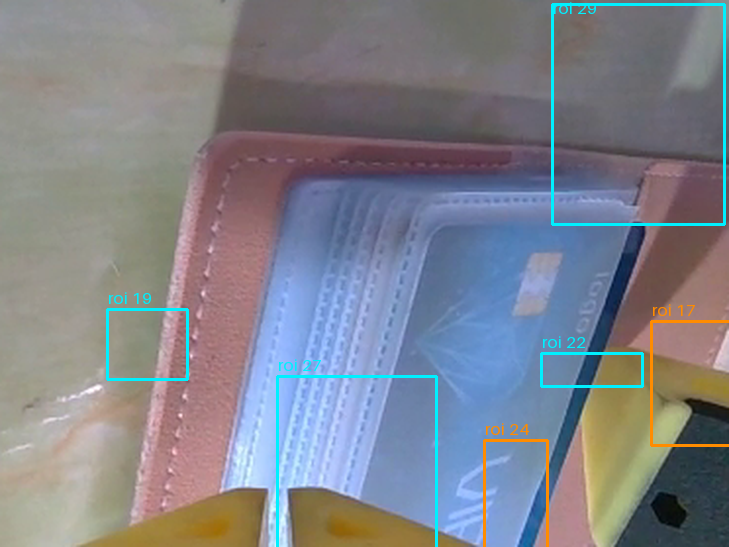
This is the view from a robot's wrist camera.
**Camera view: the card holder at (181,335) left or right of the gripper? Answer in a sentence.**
Compared with the jaws, the card holder at (181,335) is off to the left.

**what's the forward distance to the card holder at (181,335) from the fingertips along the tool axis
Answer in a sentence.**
Along where the gripper points, the separation between its tips and the card holder at (181,335) is 1.8 cm.

